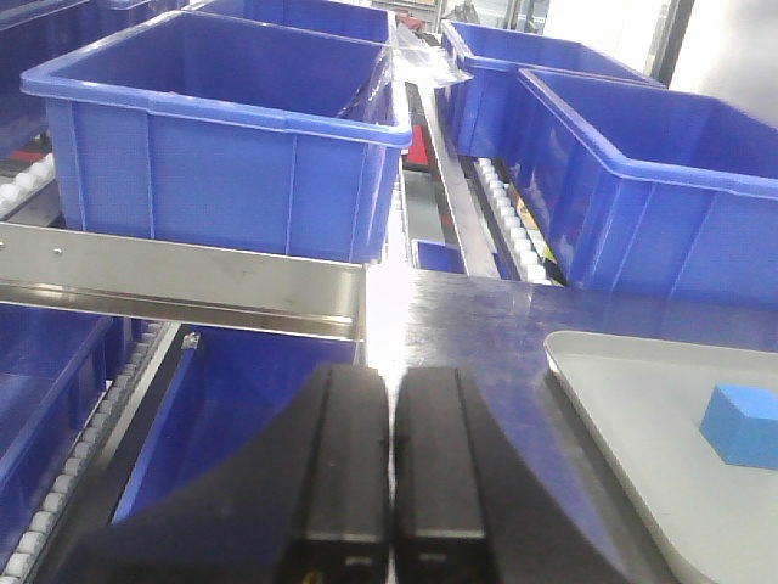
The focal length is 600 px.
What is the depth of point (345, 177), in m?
0.579
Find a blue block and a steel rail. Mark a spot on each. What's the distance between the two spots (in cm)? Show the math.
Blue block: at (740, 425), depth ≈ 35.3 cm
Steel rail: at (184, 285), depth ≈ 62.9 cm
Offset across the image ≈ 41.7 cm
Depth offset = 62.9 - 35.3 = 27.6 cm
Total distance = √(offset across the image² + depth offset²) = √(41.7² + 27.6²) = 50.0 cm
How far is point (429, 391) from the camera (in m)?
0.103
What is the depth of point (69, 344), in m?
1.106
